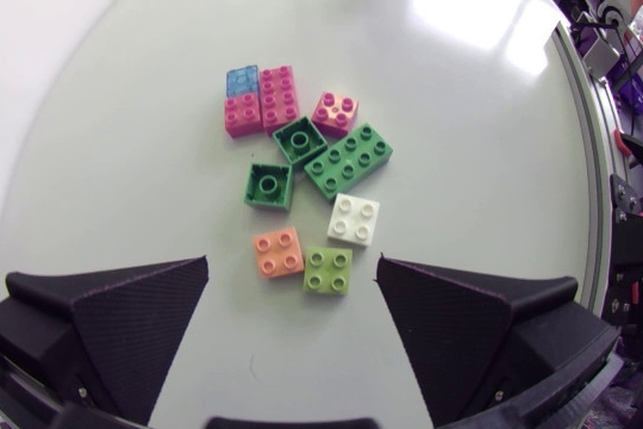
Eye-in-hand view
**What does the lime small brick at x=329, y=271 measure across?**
3.0 cm

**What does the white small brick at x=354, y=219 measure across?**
3.2 cm

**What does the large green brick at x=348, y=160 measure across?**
3.3 cm

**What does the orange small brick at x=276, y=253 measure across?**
3.2 cm

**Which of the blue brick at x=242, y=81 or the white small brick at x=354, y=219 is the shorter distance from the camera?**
the white small brick

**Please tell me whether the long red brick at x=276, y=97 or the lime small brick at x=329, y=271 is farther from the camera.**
the long red brick

